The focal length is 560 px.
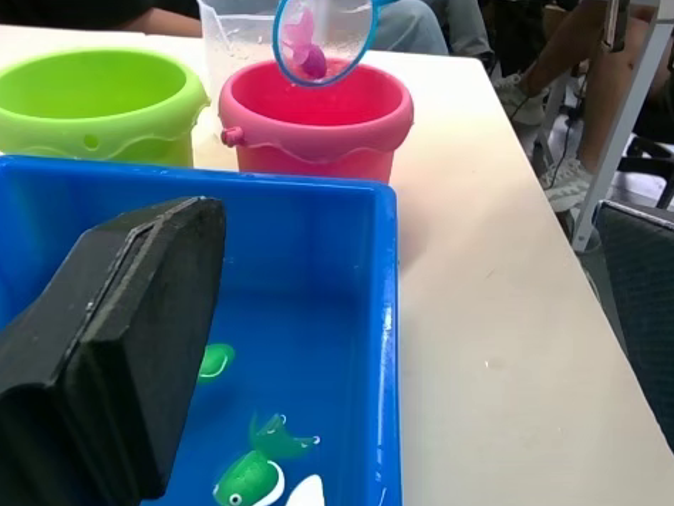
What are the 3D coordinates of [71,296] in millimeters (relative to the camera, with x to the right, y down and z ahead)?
(-29, 5, 64)

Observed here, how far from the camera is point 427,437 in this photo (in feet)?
0.80

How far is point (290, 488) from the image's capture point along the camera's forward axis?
0.21 meters

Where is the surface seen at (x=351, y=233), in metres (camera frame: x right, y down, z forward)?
(0.007, -0.009, 0.274)

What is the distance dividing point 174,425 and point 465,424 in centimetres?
20.0

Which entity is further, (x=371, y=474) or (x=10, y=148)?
(x=10, y=148)

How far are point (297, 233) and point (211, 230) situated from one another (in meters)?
0.18

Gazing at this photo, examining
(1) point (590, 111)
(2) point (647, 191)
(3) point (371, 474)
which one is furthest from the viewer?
(2) point (647, 191)

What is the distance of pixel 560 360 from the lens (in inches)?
11.30

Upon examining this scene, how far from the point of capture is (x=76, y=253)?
0.230 ft

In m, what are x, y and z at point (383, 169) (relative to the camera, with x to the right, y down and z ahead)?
(0.026, -0.047, 0.314)

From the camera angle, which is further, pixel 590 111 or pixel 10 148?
pixel 590 111

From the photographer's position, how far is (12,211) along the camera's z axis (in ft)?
0.90

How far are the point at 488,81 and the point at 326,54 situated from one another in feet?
0.90

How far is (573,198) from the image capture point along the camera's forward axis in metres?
1.46

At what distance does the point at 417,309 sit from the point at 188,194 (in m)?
0.14

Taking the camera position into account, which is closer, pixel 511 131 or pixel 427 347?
pixel 427 347

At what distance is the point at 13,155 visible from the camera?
0.27 metres

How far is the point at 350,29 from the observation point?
325 millimetres

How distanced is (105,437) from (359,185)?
8.34 inches

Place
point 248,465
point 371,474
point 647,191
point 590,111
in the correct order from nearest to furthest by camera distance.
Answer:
point 371,474 → point 248,465 → point 590,111 → point 647,191

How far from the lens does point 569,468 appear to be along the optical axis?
0.769 feet
